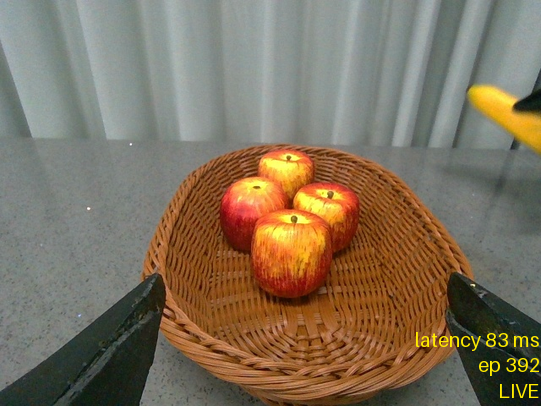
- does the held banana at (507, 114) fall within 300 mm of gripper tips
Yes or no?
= No
